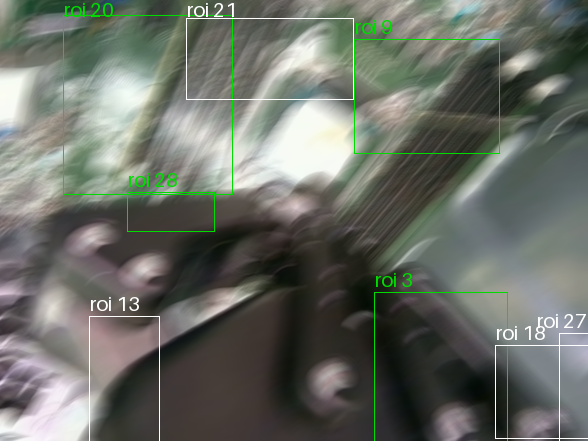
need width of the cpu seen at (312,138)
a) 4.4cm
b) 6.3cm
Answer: a)
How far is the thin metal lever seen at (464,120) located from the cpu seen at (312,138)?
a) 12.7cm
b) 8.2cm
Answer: b)
